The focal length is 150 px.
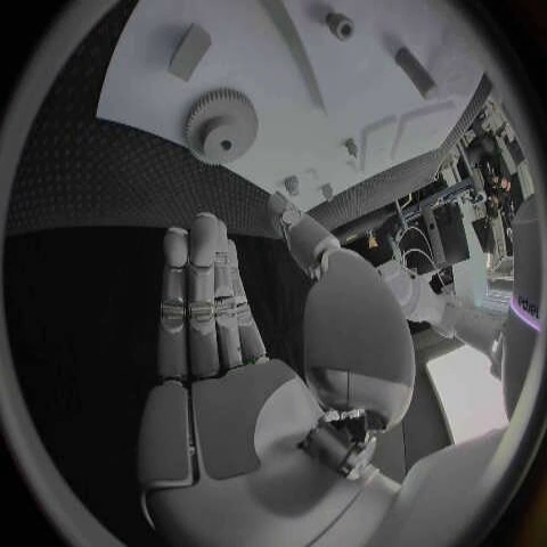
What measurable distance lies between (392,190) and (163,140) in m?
0.60

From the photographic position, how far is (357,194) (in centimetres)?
35.8

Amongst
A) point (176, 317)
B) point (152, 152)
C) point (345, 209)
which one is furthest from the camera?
point (345, 209)

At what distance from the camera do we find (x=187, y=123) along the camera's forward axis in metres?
0.09

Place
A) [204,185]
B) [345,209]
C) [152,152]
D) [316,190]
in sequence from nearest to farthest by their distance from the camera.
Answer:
[152,152]
[204,185]
[316,190]
[345,209]

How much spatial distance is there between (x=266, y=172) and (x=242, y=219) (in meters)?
0.13

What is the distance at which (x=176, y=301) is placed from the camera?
79mm

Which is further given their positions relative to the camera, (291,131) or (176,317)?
(291,131)

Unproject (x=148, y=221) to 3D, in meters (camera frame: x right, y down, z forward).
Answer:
(-0.176, -0.061, 0.180)

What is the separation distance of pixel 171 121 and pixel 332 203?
0.38m

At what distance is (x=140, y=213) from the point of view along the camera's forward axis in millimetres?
156

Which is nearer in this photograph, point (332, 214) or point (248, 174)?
point (248, 174)

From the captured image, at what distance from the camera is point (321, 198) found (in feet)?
1.06

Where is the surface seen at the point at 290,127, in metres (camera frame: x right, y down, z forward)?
(0.021, -0.118, 0.127)

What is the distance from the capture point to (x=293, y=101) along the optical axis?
0.332 ft

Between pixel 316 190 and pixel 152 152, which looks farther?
pixel 316 190

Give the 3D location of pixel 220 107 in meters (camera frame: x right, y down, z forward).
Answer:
(-0.034, -0.094, 0.081)

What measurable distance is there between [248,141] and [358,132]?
0.15 m

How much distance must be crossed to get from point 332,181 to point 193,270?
278 millimetres

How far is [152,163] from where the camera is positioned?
10.8 centimetres

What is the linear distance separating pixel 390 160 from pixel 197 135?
0.32 m

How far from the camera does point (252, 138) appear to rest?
108mm

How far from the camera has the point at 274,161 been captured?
172 mm
